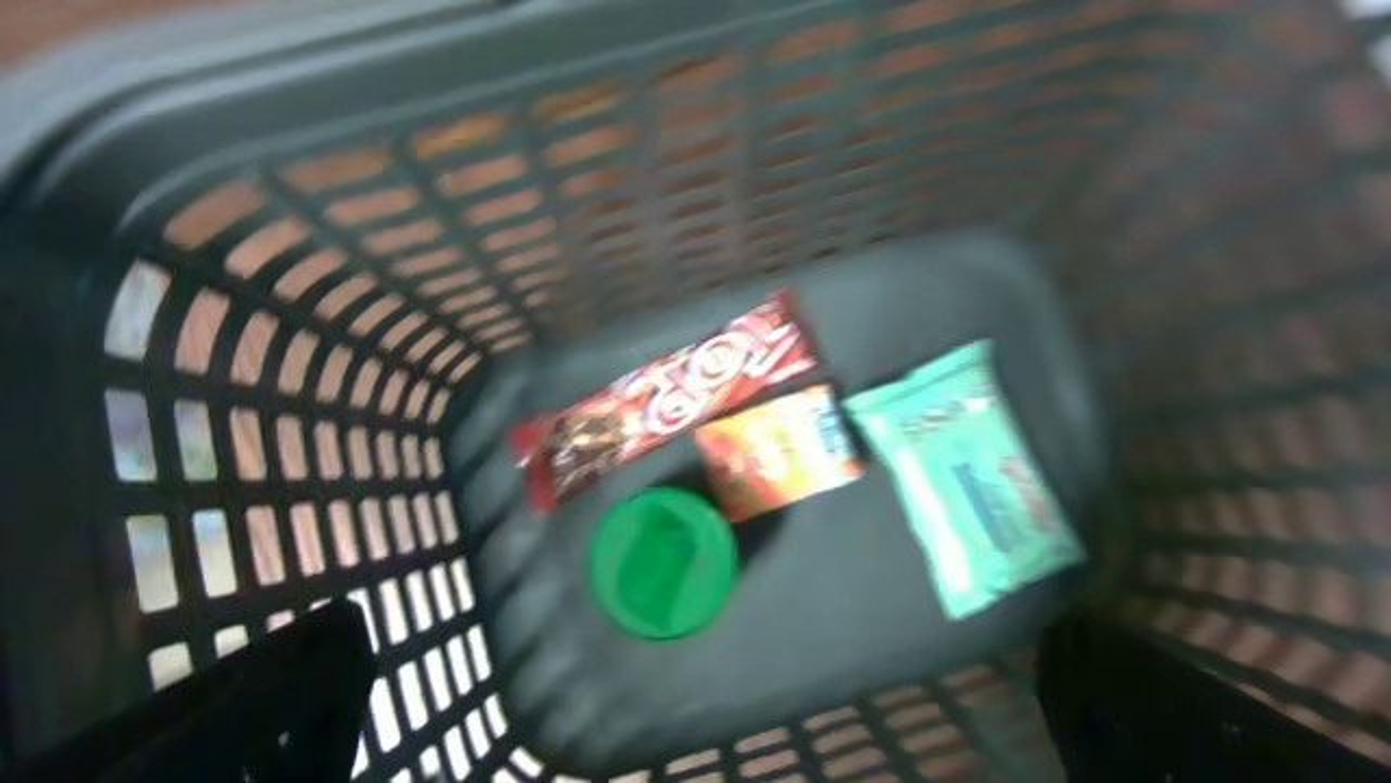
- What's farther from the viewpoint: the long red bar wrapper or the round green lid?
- The long red bar wrapper
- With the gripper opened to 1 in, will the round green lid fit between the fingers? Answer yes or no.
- No
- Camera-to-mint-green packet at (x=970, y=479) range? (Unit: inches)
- 14.5 in
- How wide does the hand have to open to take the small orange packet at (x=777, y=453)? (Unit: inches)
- 2.8 in
